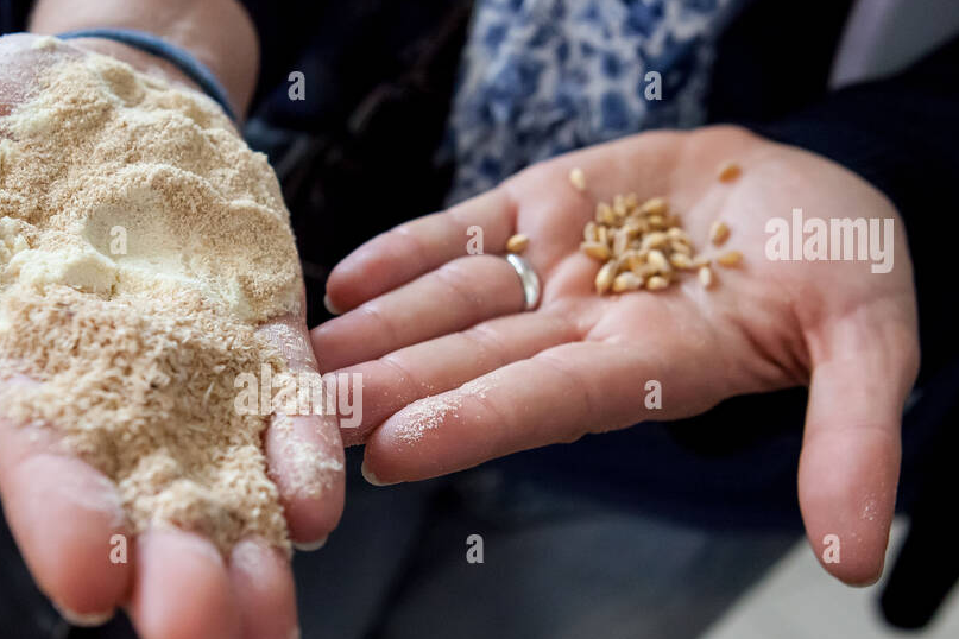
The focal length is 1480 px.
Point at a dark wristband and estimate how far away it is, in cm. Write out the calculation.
Location: (164, 56)
Opposite edges: (70, 29), (238, 119)
Span in the image = √((238 - 70)² + (119 - 29)²) = 191 px
Actual span ≈ 6.5 cm
Depth = focal length × actual span / span in the image = 1480 × 6.5 / 191 = 50.4 cm
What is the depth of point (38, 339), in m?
0.43
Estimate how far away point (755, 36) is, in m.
0.54
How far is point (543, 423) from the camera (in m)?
0.46
